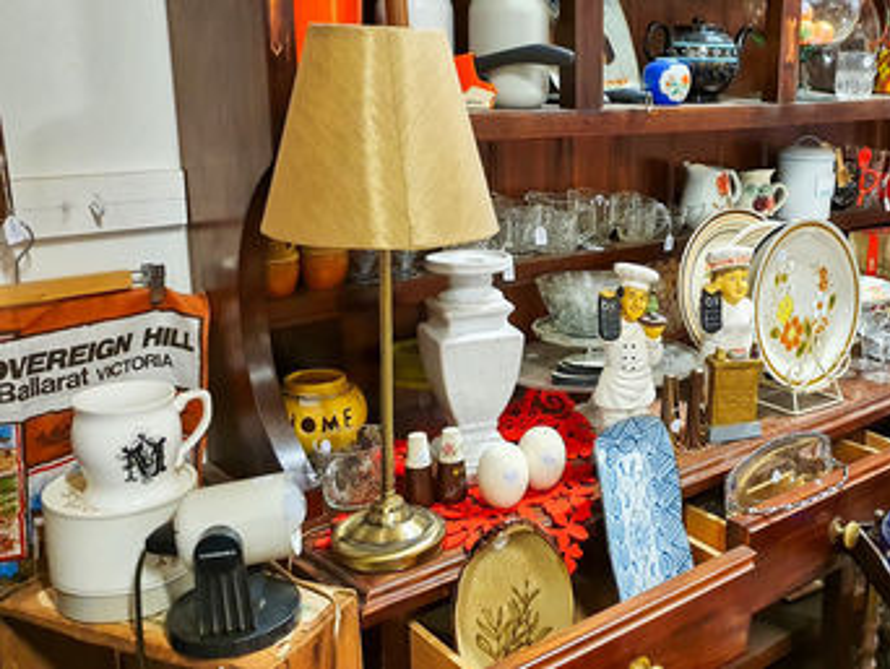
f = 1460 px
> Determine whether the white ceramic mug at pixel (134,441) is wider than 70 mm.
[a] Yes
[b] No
[a]
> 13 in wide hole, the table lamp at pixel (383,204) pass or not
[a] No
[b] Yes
[b]
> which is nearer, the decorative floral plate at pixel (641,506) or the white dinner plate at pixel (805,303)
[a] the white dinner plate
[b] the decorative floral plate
[b]
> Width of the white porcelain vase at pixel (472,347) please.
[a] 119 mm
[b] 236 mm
[a]
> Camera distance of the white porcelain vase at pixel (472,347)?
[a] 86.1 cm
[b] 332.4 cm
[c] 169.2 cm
[c]
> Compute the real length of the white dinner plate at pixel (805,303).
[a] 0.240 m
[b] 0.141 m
[a]
